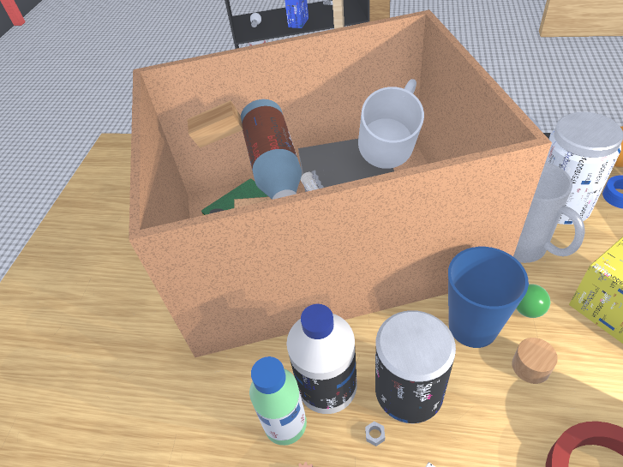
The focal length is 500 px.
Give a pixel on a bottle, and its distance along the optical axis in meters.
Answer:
(270, 149), 0.577 meters

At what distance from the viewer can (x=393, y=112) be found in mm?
698

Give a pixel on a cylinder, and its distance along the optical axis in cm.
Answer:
(534,360), 52.9 cm

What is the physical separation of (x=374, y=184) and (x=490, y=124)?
0.192 m

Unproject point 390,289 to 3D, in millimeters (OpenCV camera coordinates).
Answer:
(93, 66, 589)

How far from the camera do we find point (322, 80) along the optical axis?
697mm

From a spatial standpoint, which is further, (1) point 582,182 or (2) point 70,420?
(1) point 582,182

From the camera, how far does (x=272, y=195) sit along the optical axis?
22.24 inches

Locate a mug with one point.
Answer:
[390, 123]

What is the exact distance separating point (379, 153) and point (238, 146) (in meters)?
0.219

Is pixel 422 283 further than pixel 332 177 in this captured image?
No

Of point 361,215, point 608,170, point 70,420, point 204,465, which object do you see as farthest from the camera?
point 608,170

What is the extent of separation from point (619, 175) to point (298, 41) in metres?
0.508

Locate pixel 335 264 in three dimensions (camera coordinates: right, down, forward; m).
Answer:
(0.025, 0.033, 0.529)

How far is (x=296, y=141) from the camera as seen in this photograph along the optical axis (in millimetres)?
764

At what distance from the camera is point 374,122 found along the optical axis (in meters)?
0.717

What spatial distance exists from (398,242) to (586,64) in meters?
2.127

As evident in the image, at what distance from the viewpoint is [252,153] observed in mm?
594

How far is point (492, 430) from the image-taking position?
51.4 cm

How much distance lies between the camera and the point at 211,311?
54.0cm

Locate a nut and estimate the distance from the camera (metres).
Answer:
(373,440), 0.509 metres
